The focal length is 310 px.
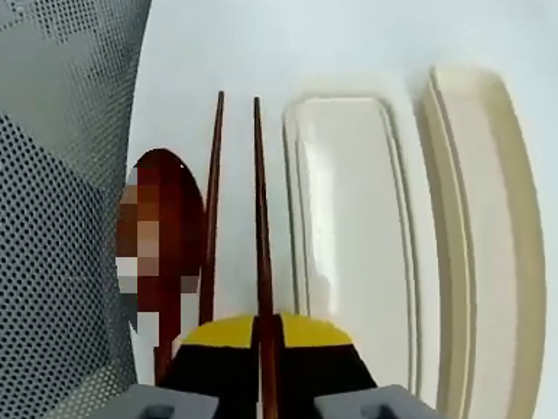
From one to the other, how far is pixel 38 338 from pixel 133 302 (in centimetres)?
5.7

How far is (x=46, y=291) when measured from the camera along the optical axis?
0.375ft

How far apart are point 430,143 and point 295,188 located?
0.248 feet

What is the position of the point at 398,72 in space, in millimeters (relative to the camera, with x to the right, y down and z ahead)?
(70, -77, 154)

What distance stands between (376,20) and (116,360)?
258 millimetres

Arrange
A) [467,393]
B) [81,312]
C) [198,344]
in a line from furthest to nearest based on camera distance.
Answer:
[81,312], [467,393], [198,344]

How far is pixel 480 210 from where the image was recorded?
0.427 feet

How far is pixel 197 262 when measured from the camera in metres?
0.130

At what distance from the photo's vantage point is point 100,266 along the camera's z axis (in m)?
0.146

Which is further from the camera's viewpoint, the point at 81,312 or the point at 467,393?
the point at 81,312

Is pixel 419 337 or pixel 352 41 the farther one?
pixel 352 41

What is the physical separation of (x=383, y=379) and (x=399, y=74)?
16.1cm

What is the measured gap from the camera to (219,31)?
16.1 cm

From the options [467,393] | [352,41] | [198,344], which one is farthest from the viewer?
[352,41]

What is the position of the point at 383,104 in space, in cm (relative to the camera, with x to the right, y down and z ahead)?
(5.6, -5.4, 14.9)

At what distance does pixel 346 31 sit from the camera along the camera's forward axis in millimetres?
161

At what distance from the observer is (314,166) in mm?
142

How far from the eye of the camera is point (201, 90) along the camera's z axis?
15.2cm

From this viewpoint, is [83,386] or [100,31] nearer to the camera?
[83,386]

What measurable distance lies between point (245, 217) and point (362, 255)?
0.056 m

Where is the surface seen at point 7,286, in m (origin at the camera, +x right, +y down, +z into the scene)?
(-0.121, 0.039, 0.095)

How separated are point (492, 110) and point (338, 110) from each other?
91 millimetres

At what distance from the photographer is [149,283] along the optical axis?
12.2 cm
